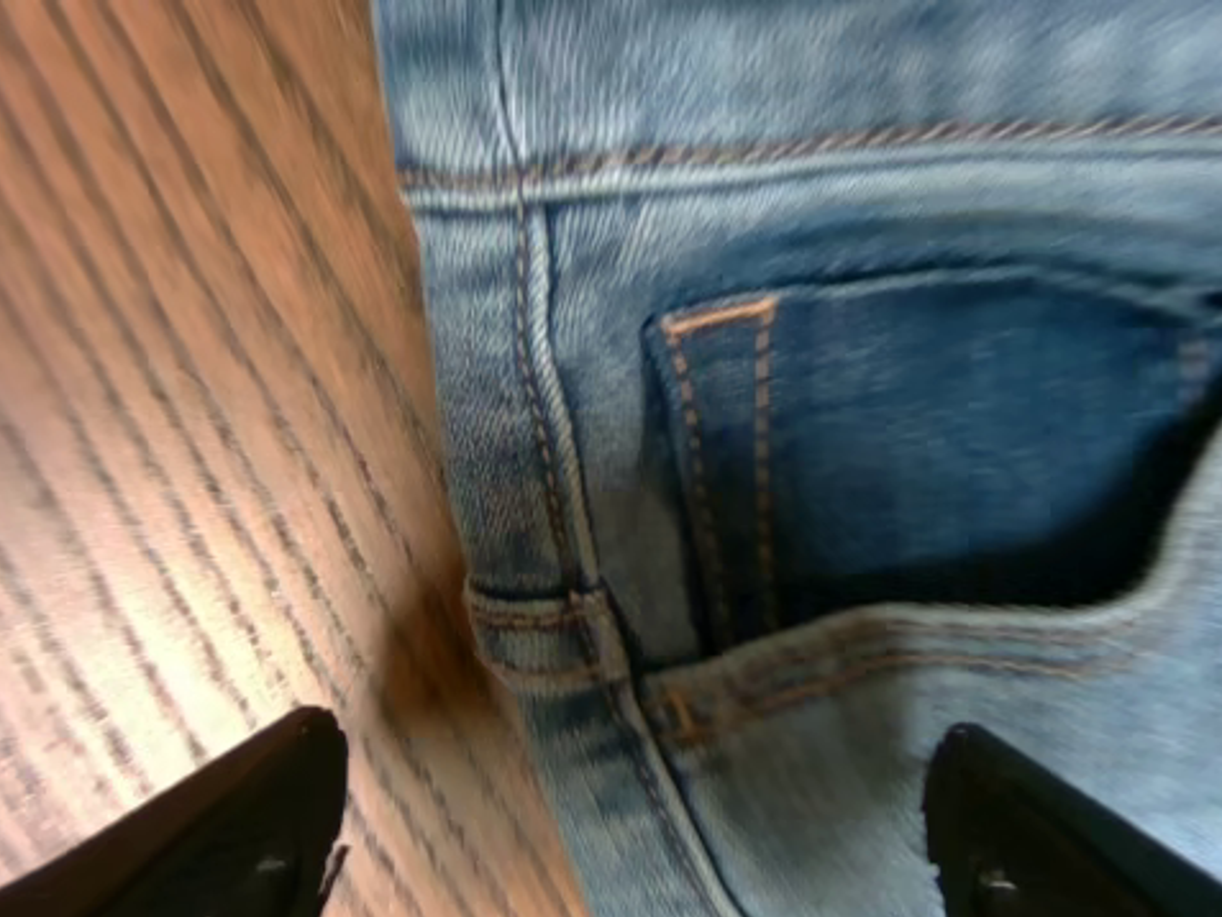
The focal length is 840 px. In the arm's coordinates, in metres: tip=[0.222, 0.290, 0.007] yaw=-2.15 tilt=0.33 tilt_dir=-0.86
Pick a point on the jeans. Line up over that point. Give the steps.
Jeans: at (944, 295)
Where the gripper would land: (631, 737)
Offset right in the image: about 0.036 m
Offset up in the image: about 0.053 m
Image right, in the arm's axes = (cos(yaw), sin(yaw)) = (cos(-2.15), sin(-2.15)) = (-0.547, -0.837)
Image up, in the arm's axes = (-sin(yaw), cos(yaw)) = (0.837, -0.547)
Move = offset right * image right + offset up * image up = 0.036 * (-0.547, -0.837) + 0.053 * (0.837, -0.547) = (0.025, -0.059) m
Goal = tip + move = (0.222, 0.290) + (0.025, -0.059) = (0.247, 0.231) m
Distance to move = sqrt(0.025^2 + (-0.059)^2) = 0.064 m
Already lined up (within 0.02 m)? 0.064 >= 0.02, so no
